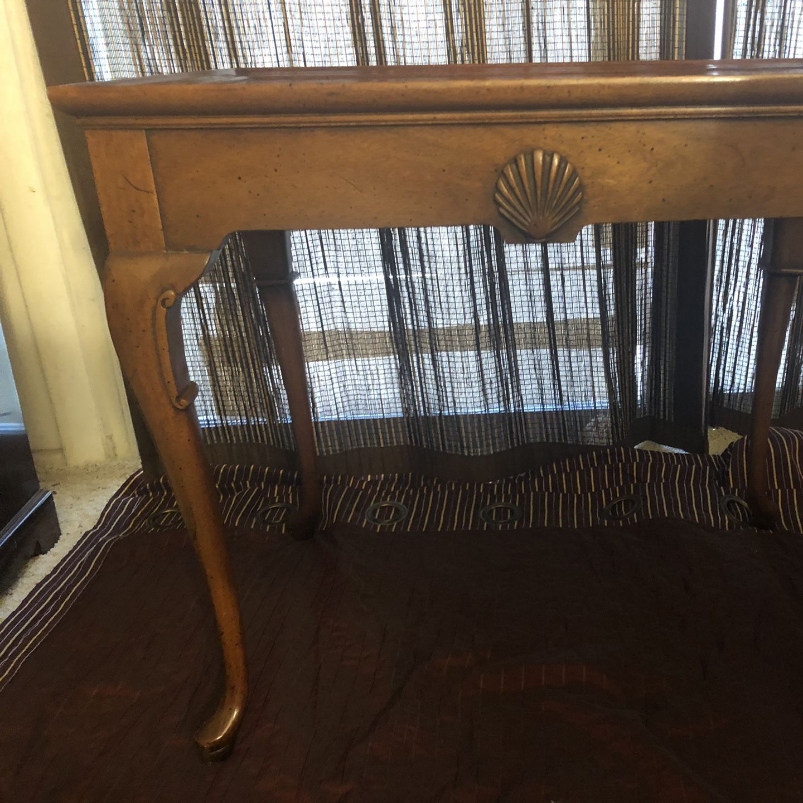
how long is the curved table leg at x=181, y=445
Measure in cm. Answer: 41.5
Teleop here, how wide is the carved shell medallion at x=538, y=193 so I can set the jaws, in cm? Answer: 6.5
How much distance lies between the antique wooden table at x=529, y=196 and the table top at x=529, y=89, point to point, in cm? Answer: 8.0
